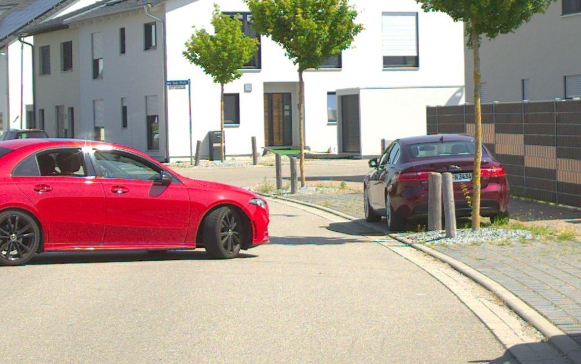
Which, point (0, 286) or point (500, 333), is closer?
point (500, 333)

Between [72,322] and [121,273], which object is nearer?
[72,322]

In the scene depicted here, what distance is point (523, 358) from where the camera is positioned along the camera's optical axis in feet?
40.9

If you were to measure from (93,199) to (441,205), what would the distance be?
805 centimetres

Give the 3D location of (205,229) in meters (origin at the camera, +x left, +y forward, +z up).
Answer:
(0.99, 22.20, -0.55)

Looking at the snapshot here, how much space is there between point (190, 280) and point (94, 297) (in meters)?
2.24

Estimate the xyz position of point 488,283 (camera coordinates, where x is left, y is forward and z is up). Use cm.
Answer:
(-197, 1887, -100)

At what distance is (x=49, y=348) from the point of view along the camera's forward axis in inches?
510

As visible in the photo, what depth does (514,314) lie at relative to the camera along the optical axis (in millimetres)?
15525

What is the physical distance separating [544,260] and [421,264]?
1.41 metres

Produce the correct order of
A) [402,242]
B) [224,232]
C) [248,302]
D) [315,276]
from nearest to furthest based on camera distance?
[248,302] → [315,276] → [224,232] → [402,242]

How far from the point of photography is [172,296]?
17.1 meters

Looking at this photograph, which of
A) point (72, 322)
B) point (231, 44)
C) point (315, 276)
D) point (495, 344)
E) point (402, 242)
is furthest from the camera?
point (231, 44)

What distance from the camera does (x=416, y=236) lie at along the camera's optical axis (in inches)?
1074

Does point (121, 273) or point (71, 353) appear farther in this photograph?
point (121, 273)

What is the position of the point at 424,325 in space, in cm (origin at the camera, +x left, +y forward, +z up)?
(-103, 1456, -109)

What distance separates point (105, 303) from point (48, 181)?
16.7 feet

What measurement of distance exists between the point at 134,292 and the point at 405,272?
386 centimetres

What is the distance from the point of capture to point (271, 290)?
1790 centimetres

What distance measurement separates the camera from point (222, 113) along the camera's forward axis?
72079mm

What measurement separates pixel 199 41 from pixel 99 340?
58600mm

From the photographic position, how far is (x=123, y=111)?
7883 centimetres

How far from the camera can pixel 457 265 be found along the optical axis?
21.5m
